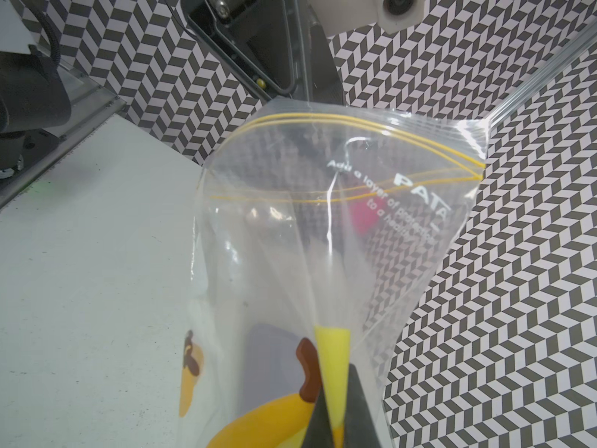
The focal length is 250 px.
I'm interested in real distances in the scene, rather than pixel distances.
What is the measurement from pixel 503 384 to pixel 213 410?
1.934 feet

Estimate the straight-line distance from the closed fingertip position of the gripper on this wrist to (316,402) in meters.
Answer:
0.026

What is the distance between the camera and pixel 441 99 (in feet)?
2.120

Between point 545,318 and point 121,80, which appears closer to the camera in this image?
point 545,318

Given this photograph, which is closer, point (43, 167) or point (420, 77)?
point (43, 167)

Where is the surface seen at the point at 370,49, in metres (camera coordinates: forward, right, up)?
(0.563, 0.164, 0.365)

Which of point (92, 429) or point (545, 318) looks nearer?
point (92, 429)

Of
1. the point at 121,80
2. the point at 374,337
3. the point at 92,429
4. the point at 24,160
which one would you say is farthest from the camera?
the point at 121,80

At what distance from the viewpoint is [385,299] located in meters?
0.141

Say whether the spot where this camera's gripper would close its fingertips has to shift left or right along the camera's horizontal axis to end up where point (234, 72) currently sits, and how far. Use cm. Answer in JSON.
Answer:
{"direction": "left", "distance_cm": 4.3}

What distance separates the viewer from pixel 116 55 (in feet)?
1.777

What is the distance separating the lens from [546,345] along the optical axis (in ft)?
1.340

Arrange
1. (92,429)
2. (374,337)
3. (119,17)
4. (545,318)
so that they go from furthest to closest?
(119,17)
(545,318)
(92,429)
(374,337)

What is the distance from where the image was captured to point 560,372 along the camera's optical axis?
0.379 metres

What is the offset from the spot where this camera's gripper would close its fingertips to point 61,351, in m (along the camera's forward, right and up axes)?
(0.198, -0.267, -0.078)

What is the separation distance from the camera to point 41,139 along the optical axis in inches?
16.14

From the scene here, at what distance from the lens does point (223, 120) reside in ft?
2.084

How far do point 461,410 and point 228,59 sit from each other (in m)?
0.656

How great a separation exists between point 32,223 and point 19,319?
125 millimetres

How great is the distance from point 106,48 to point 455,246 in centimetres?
88.8

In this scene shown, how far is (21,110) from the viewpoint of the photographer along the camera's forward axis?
28.9 centimetres

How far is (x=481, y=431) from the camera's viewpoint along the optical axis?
0.432 meters

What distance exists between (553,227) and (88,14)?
982 millimetres

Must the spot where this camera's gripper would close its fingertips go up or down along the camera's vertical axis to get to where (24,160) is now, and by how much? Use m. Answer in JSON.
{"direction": "up", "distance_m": 0.134}

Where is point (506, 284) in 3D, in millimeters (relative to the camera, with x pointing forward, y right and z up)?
(504, 447, -121)

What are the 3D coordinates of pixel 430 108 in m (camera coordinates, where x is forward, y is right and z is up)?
(0.657, 0.357, 0.290)

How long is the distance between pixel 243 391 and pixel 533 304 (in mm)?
585
